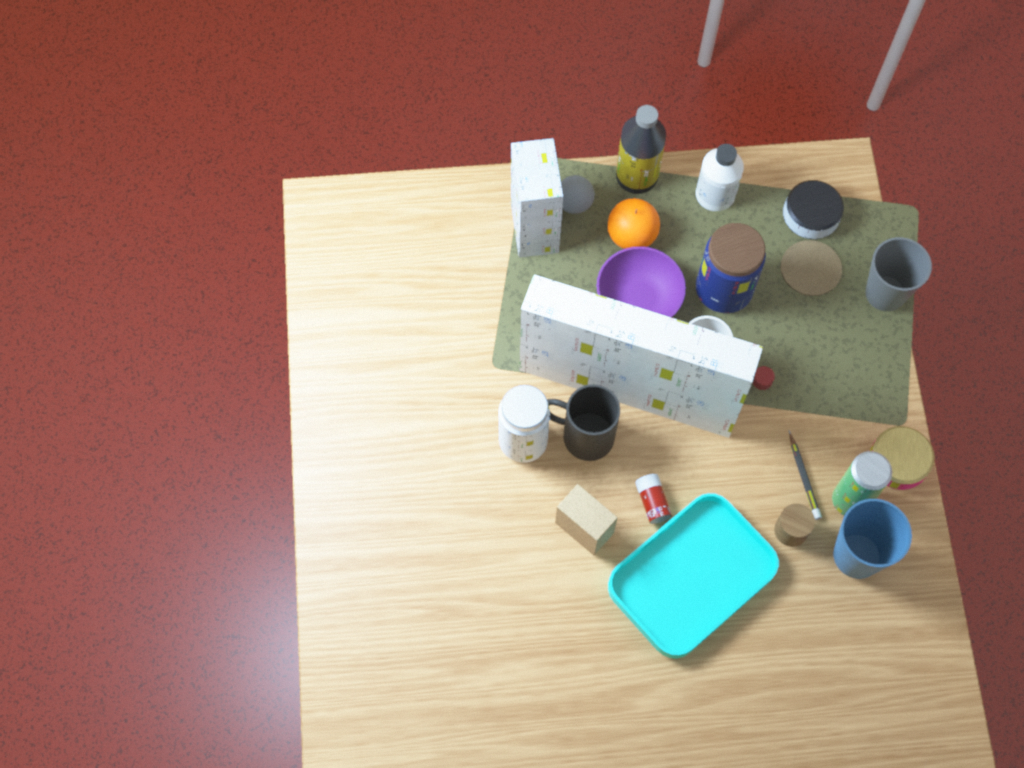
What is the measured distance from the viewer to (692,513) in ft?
6.812

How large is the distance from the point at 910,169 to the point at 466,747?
1.812 meters

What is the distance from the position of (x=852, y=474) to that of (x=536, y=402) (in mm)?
424

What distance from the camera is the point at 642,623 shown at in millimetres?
2019

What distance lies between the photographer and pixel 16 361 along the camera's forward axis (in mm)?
3040

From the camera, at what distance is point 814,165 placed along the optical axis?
2.285 metres

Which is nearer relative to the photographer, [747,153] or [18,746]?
[747,153]

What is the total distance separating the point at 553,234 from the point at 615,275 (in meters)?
0.112

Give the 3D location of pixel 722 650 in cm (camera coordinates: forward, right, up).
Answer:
(200.9, 28.1, -35.6)

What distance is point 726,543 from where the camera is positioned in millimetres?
2061

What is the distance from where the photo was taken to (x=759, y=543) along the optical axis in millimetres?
2057

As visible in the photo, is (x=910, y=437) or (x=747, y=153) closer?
(x=910, y=437)

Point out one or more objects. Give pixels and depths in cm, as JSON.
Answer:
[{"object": "bottle", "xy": [719, 178], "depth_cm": 217.4}, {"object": "ball", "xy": [576, 194], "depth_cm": 220.3}]

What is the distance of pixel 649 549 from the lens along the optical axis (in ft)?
6.749

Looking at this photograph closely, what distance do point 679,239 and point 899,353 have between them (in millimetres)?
360

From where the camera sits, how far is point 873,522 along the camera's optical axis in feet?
6.635

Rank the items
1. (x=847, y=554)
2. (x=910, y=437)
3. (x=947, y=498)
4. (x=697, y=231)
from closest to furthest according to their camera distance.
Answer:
(x=847, y=554)
(x=910, y=437)
(x=697, y=231)
(x=947, y=498)

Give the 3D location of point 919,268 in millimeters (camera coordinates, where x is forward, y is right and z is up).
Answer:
(2147, 581, 165)
